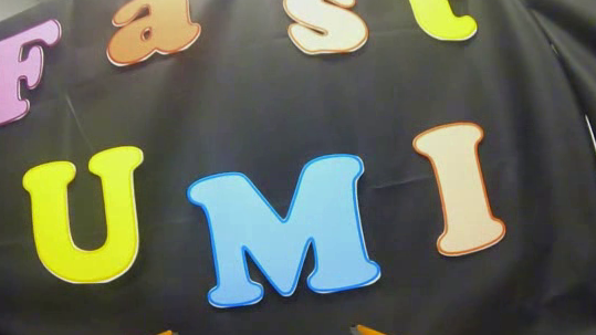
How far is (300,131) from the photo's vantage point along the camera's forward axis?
0.630 meters

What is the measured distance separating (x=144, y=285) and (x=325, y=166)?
42.1 centimetres

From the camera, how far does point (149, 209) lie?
23.71 inches

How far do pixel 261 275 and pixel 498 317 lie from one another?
0.515 m

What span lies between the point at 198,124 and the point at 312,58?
26.0cm

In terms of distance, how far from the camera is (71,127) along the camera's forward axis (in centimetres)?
61.3

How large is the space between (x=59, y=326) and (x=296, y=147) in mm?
661

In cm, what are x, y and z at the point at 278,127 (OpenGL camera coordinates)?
(-3.5, 8.1, -62.9)

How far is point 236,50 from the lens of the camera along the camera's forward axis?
649 mm

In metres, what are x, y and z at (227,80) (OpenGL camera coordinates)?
(-0.129, 0.188, -0.639)

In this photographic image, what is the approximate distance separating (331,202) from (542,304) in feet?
1.817

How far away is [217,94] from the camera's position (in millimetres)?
635

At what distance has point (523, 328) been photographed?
59.1cm

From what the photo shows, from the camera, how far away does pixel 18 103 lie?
0.605 meters

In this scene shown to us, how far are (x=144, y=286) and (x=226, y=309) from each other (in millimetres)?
163

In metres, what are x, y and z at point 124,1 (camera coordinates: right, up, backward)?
(-0.387, 0.451, -0.671)

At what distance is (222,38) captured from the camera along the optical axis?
0.653 meters

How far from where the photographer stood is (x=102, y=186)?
0.602 meters
